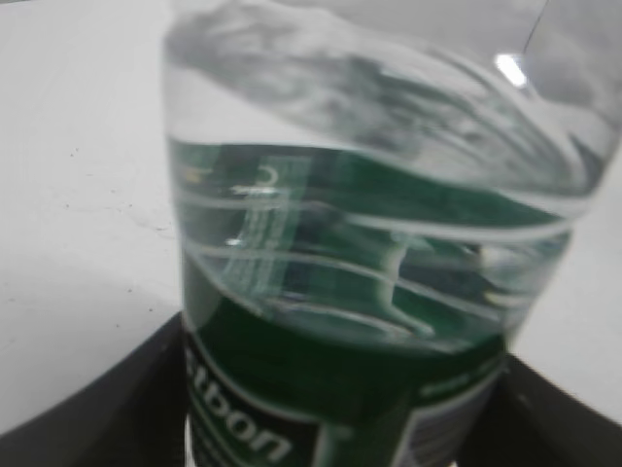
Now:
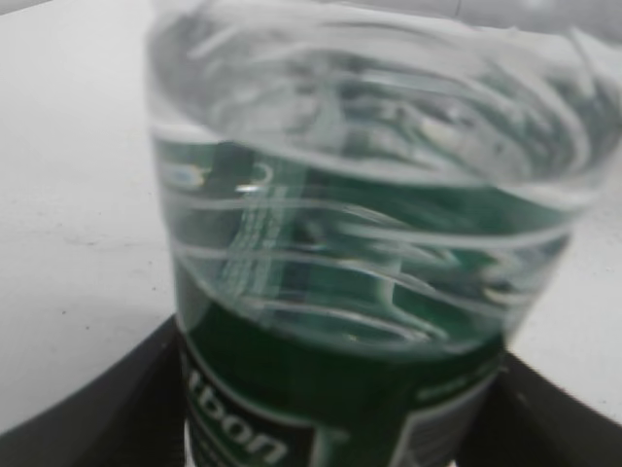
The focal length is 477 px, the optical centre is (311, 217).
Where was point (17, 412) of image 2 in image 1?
[78, 377]
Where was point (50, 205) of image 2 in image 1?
[125, 186]
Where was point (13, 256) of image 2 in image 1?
[87, 227]
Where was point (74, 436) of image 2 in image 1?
on the gripper
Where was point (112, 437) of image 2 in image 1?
on the gripper
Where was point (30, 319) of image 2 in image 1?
[99, 291]
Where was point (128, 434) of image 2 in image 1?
on the gripper
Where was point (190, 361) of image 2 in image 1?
on the gripper
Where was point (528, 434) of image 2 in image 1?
on the gripper
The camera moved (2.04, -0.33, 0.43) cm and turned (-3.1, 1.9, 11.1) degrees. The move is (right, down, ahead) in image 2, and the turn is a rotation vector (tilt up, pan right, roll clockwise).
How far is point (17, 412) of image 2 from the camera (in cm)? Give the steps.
Same point in image 1: (78, 377)
Lens distortion: small
With the camera's turn undone = (78, 377) rotated by (3.1, -1.9, -11.1) degrees = (96, 394)
Shift in x = 96 - 17 = 79 px
Pixels from centre = 96 - 311 = -215 px
Depth = (focal length * move right - pixels from centre * move ahead) / shift = (477 * 2.04 - (-215) * 0.43) / 79 = (973.08 - (-92.45)) / 79 = 1065.53 / 79 = 13.5 cm
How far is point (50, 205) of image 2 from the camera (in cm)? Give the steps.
Same point in image 1: (125, 186)
Lens distortion: small
With the camera's turn undone = (125, 186) rotated by (3.1, -1.9, -11.1) degrees = (101, 198)
Shift in x = 101 - 50 = 51 px
Pixels from centre = 101 - 311 = -210 px
Depth = (focal length * move right - pixels from centre * move ahead) / shift = (477 * 2.04 - (-210) * 0.43) / 51 = (973.08 - (-90.3)) / 51 = 1063.38 / 51 = 20.9 cm
